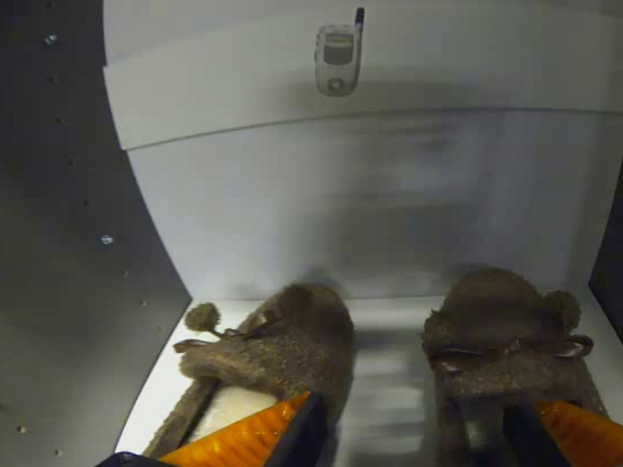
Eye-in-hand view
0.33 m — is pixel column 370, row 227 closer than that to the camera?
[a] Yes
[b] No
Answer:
a
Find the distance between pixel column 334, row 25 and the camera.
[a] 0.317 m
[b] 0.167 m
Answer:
b
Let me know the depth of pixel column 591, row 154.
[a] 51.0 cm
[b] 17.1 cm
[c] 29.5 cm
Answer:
b
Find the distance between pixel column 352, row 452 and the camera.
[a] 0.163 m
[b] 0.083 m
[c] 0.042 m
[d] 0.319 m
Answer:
a
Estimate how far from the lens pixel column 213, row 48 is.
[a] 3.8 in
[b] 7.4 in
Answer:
b
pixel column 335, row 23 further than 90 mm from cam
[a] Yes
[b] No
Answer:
a
